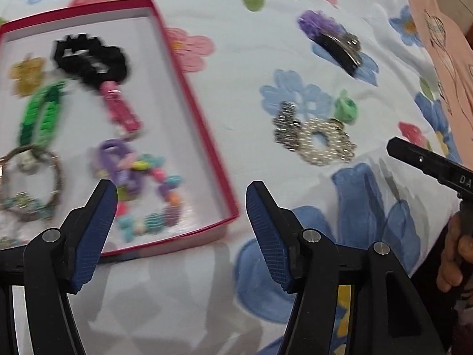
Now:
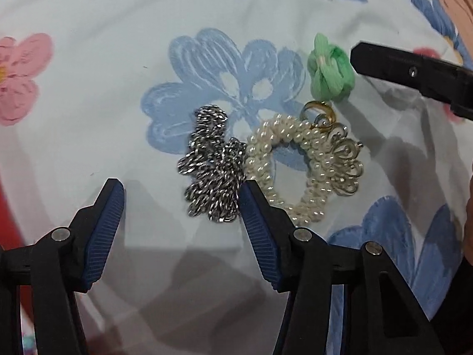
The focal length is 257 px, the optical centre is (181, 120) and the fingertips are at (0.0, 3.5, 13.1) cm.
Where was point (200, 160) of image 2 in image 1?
[282, 122]
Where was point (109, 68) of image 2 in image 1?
[245, 69]
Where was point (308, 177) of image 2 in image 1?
[326, 146]
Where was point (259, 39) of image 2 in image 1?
[314, 84]
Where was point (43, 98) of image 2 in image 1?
[208, 68]
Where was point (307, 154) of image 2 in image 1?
[328, 137]
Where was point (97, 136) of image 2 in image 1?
[238, 95]
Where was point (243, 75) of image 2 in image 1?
[304, 96]
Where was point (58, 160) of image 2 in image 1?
[217, 98]
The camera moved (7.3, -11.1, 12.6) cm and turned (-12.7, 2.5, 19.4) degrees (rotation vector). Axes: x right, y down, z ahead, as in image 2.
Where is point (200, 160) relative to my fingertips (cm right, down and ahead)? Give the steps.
In image 1: (282, 122)
Lens distortion: small
Corrected for the turn = (282, 122) rotated by (12.7, -2.5, -19.4) degrees = (258, 33)
Shift in y = 33 - 160 = -127 px
Pixels from centre = 33 - 120 = -87 px
Depth = (focal length * move down - pixels from centre * move ahead) / shift = (257 * (-11.1) - (-87) * 12.6) / (-127) = (-2852.7 - (-1096.2)) / (-127) = -1756.5 / (-127) = 13.8 cm
Right of the camera = (x - centre x) * depth / focal length = (200 - 181) * 13.8 / 257 = 1.0 cm
Down from the camera = (y - centre y) * depth / focal length = (160 - 120) * 13.8 / 257 = 2.1 cm
From the fingertips = (right, down, depth) - fingertips = (1.0, 2.1, 13.8) - (0.0, 3.5, 13.1) = (1.0, -1.4, 0.7) cm
Would closing now pinch that exact spot? maybe
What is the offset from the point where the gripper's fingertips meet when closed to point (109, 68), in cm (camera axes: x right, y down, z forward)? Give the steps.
In image 1: (245, 69)
Lens distortion: small
Corrected for the turn = (245, 69) rotated by (12.7, -2.5, -19.4) degrees = (206, -11)
Shift in x = 206 - 109 = 97 px
Pixels from centre = 206 - 181 = 25 px
Depth = (focal length * move right - pixels from centre * move ahead) / shift = (257 * 7.3 - 25 * 12.6) / 97 = (1876.1 - 315) / 97 = 1561.1 / 97 = 16.1 cm
Right of the camera ~ -4.7 cm
Down from the camera ~ -3.3 cm
From the fingertips = (right, down, depth) - fingertips = (-4.7, -3.3, 16.1) - (0.0, 3.5, 13.1) = (-4.7, -6.8, 3.0) cm
Would closing now pinch that exact spot? no
